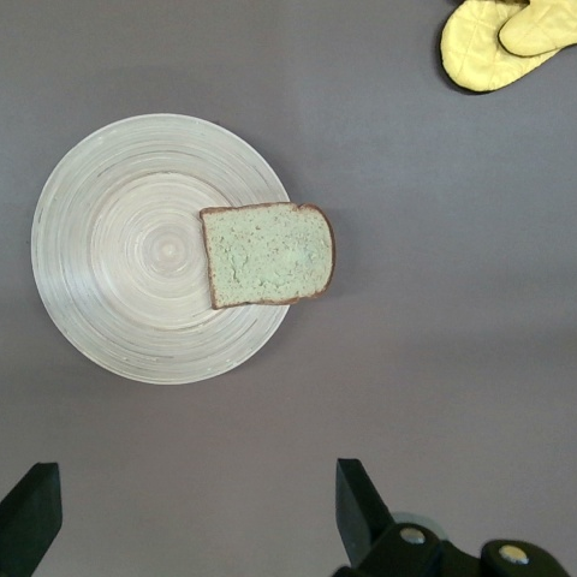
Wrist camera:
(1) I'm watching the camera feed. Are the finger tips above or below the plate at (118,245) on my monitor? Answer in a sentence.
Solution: In the 2D image, the finger tips are below the plate at (118,245).
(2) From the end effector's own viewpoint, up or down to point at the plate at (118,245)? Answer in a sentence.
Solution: In the wrist camera frame, the gripper points at the plate by going up.
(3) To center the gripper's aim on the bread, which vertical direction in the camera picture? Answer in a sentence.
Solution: To point straight at the bread, the robot's hand shifts in its camera picture up.
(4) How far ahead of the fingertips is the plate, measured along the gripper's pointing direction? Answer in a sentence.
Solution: The approach depth from the fingertips to the plate is about 0.393m.
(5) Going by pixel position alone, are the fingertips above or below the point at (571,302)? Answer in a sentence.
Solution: In the frame, the fingertips are below the point at (571,302).
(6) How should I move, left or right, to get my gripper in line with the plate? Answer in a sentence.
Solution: The plate is positioned to the gripper's left.
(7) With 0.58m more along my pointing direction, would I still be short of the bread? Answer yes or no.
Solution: No
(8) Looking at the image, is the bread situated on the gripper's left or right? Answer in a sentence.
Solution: Compared with the jaws, the bread is off to the right.
